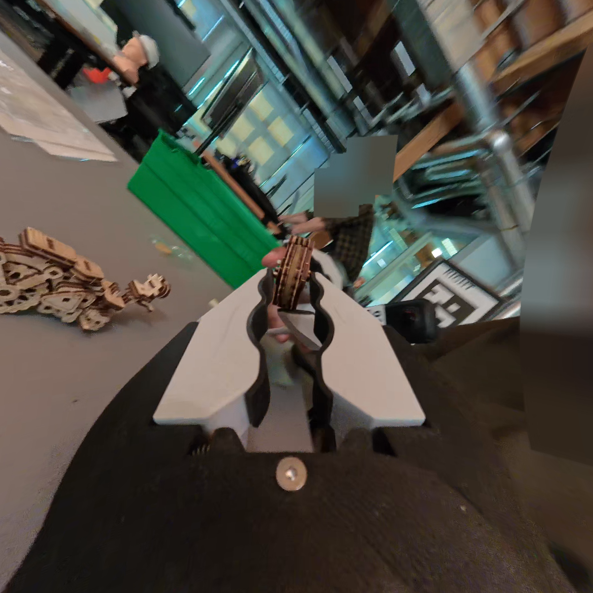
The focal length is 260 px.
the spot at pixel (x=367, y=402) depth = 0.068 m.
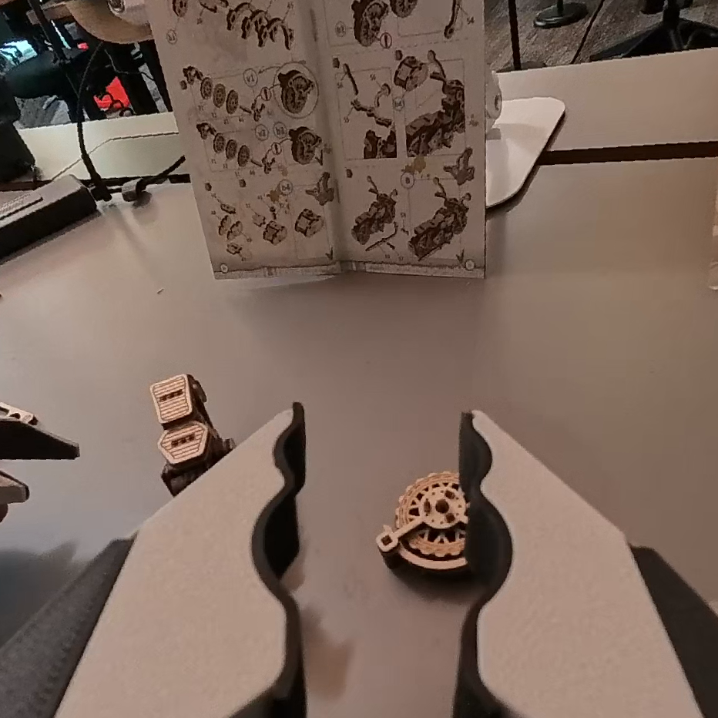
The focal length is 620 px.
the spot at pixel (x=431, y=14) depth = 0.311 m.
